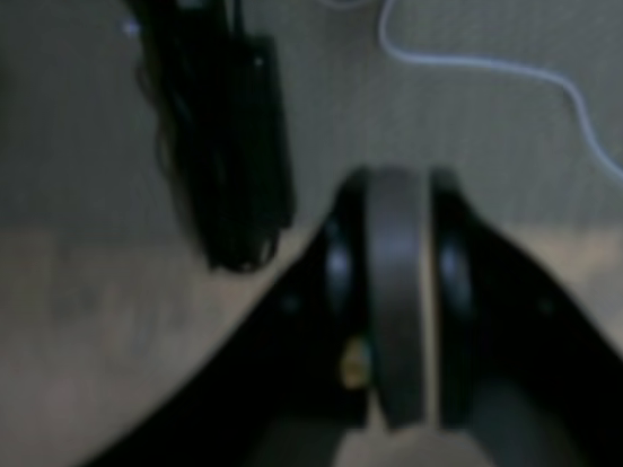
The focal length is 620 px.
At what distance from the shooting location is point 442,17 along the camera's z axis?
22.86 inches

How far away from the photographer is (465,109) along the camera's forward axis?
2.032 feet

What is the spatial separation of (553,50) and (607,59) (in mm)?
58

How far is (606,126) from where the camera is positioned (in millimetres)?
619

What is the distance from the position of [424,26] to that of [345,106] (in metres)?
0.109

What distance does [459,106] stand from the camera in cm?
61.9

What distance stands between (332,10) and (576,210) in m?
0.339

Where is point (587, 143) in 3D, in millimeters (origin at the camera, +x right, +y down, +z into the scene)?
(294, -96, 625)

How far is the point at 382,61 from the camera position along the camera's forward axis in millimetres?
603

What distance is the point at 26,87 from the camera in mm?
611

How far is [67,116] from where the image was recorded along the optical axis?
62.5 centimetres

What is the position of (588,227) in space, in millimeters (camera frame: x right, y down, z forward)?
(319, -8, 672)

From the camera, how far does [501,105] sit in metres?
0.615

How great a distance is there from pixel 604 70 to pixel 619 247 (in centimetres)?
21.4

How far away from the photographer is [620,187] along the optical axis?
2.117ft

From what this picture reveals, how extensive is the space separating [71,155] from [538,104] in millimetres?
461

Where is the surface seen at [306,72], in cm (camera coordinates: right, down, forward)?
(-0.1, -15.4, 61.2)
